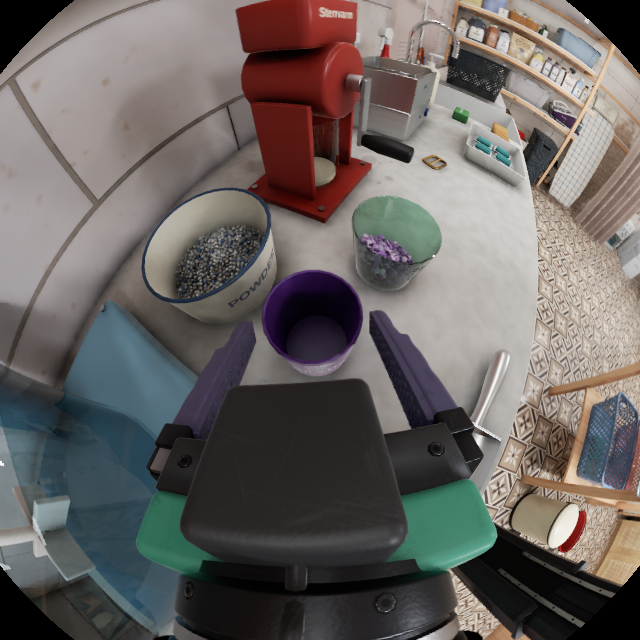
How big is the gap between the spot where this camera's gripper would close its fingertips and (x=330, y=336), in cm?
8.3

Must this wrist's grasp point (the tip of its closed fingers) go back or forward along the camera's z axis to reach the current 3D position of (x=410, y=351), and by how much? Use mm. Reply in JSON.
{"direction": "back", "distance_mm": 56}

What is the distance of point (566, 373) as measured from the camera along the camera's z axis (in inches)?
39.89

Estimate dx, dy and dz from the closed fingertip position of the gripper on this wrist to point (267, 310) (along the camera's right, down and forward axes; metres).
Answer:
(-0.033, -0.012, 0.009)

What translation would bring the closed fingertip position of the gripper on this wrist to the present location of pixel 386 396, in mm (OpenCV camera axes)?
(72, 71, 59)

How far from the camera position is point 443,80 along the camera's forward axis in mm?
828

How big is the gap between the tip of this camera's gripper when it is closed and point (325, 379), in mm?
87

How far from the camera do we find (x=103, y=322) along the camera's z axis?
0.688 ft

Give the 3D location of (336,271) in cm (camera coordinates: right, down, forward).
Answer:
(1.9, -5.6, 27.8)

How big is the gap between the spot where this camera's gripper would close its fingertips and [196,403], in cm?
9.7

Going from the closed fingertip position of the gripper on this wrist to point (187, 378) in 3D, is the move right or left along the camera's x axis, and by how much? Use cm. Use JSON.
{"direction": "left", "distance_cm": 11.4}

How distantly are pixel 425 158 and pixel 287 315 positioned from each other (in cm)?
40.6

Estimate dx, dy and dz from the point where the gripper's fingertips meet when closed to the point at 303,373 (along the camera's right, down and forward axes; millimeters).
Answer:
(-10, 47, 62)

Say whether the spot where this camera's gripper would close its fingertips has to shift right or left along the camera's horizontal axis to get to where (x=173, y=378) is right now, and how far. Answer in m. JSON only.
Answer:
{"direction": "left", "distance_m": 0.127}

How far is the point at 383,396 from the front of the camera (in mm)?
227

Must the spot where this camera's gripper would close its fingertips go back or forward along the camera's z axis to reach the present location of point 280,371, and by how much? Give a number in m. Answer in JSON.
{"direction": "forward", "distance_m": 0.071}

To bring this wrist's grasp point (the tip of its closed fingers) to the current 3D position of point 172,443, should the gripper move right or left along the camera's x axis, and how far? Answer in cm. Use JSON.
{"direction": "left", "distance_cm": 4.4}

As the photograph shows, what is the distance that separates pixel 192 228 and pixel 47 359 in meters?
0.33

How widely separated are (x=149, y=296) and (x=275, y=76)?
1.024 feet

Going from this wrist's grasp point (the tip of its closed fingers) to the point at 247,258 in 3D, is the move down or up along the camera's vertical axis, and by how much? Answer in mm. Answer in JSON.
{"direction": "up", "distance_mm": 77}
